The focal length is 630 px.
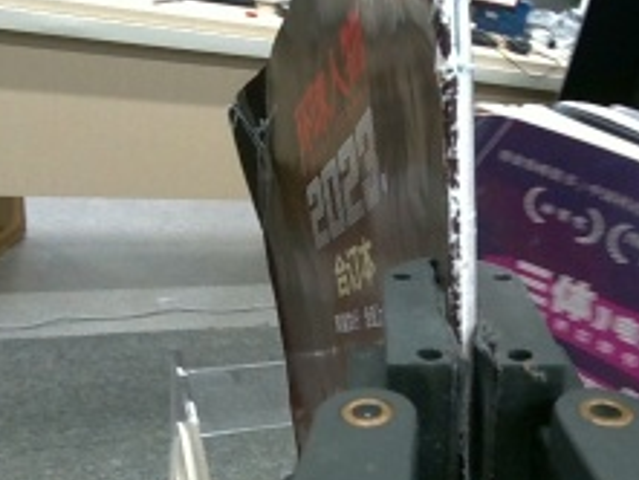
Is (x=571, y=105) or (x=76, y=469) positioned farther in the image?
(x=76, y=469)

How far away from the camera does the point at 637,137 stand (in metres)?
0.221

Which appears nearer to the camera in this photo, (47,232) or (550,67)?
(550,67)

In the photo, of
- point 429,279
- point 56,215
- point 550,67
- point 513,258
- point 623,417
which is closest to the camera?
point 623,417

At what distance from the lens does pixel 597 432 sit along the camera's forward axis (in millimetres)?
63

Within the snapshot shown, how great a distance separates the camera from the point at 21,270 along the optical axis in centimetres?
175.3

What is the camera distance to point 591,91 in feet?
4.215

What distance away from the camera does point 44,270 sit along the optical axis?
1770 millimetres

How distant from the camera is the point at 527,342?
0.270ft

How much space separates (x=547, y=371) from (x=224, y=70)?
4.526 feet

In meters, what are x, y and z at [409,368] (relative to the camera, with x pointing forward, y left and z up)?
(0.078, -0.011, -0.016)

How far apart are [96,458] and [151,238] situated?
0.888 meters

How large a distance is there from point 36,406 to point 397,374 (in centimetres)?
140.7

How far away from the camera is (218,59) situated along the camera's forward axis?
4.496ft

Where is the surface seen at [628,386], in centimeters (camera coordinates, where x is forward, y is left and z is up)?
(20.6, -10.8, -5.1)

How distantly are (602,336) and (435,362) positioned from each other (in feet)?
0.530

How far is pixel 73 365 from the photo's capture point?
1.445 meters

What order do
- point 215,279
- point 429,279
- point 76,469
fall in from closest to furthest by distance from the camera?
point 429,279
point 76,469
point 215,279

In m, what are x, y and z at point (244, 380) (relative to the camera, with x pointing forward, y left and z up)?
(0.300, 0.034, -0.066)

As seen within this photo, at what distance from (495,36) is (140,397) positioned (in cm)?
130.9

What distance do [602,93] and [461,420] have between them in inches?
54.25

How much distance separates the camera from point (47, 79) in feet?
4.297

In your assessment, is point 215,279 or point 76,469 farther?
point 215,279
